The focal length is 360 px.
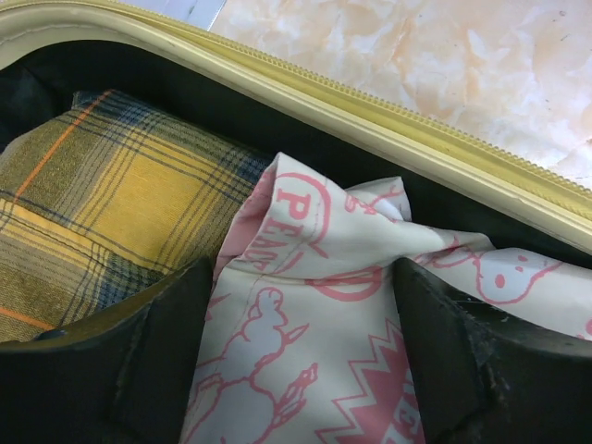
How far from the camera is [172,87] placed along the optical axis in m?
0.13

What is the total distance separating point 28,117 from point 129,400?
0.14 meters

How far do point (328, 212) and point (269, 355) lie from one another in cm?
5.3

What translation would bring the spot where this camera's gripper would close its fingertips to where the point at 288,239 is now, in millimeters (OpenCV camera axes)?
(-5, -14, -35)

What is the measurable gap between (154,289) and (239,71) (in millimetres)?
71

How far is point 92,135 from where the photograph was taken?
0.14m

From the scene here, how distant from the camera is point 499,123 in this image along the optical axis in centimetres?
20.2

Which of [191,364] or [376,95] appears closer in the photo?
[191,364]

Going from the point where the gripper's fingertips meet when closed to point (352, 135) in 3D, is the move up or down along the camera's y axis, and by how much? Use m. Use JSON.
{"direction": "up", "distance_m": 0.044}

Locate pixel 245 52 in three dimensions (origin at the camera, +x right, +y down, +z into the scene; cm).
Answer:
(-1.7, -5.2, 10.9)

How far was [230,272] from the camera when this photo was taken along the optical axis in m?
0.13

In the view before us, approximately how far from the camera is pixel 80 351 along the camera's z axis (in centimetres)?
6.4

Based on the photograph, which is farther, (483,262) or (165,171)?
(165,171)

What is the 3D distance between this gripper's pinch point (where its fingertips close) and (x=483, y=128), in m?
0.14

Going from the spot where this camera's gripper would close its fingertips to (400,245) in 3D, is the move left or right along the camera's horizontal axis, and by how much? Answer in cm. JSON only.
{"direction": "right", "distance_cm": 3.1}

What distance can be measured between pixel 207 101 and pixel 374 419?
0.12 m

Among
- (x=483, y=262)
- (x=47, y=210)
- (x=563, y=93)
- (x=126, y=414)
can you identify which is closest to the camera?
(x=126, y=414)

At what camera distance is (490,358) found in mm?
73

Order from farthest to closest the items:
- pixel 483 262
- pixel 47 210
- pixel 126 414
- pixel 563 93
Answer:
pixel 563 93, pixel 47 210, pixel 483 262, pixel 126 414

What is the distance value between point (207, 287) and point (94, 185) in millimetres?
58

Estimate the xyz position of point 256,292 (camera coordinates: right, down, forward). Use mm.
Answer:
(-16, 25, 128)

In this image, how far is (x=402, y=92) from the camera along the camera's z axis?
0.21 m

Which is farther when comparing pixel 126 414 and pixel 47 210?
pixel 47 210

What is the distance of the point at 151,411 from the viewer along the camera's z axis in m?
0.09

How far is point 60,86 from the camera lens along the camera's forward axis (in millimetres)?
153

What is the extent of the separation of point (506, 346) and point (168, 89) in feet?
0.44

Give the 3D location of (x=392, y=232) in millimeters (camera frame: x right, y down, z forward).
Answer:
(29, 3, 115)
